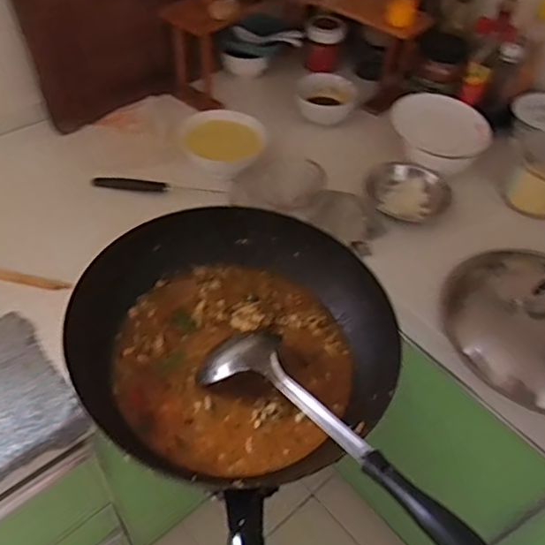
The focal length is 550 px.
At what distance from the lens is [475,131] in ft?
3.23

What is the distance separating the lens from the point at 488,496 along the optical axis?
1327 millimetres

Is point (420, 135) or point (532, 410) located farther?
point (420, 135)

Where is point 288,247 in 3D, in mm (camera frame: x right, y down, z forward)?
(18, -28, 616)

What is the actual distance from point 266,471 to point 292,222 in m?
0.26

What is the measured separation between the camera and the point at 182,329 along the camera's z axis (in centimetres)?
56.3

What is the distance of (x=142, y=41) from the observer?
1019 millimetres

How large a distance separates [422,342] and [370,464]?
0.42 meters

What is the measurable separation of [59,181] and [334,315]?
0.56 metres

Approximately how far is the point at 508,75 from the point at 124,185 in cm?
71.7

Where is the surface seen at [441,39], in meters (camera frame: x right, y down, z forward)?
(0.329, -0.454, 1.070)

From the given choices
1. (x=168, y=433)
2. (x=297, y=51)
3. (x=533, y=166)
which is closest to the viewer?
(x=168, y=433)

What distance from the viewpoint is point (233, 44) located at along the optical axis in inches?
44.14

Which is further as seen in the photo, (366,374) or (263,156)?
(263,156)

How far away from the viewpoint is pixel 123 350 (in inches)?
21.27

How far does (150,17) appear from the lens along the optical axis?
1.01m

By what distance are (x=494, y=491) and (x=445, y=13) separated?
1.09 meters

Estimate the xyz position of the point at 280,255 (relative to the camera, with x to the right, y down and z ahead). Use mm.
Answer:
(9, -19, 621)

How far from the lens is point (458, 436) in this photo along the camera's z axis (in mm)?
1344

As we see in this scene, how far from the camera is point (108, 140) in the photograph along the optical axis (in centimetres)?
94.4

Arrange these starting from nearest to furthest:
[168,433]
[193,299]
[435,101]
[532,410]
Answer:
[168,433]
[193,299]
[532,410]
[435,101]

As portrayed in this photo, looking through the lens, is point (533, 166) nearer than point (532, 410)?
No

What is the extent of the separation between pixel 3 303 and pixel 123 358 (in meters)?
0.32
